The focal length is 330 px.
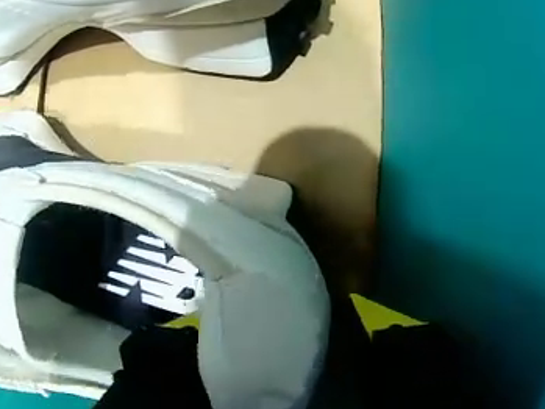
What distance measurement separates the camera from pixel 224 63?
14.9 cm

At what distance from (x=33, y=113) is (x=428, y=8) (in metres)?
0.203

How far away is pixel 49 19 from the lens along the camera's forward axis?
0.307 feet

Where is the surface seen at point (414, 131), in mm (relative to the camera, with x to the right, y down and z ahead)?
(57, -29, 122)

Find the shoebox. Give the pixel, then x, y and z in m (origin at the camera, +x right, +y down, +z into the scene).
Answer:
(491, 100), at (0.056, -0.026, 0.068)

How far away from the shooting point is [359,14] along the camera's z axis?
158 millimetres

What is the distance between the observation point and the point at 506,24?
0.183 ft

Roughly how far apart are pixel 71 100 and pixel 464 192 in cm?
20.8

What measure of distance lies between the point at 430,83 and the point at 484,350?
92 millimetres

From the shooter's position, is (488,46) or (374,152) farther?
(374,152)

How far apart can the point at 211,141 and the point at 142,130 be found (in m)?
0.041

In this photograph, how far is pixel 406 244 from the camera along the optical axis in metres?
0.128

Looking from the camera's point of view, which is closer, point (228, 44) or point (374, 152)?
point (228, 44)

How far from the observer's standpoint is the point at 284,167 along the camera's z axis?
16.9 cm

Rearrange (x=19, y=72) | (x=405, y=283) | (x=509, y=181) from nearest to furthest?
(x=509, y=181) → (x=405, y=283) → (x=19, y=72)

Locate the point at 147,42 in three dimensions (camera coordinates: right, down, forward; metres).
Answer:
(-0.060, -0.075, 0.136)

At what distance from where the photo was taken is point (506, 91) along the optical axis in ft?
0.199

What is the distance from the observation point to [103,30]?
16.4cm
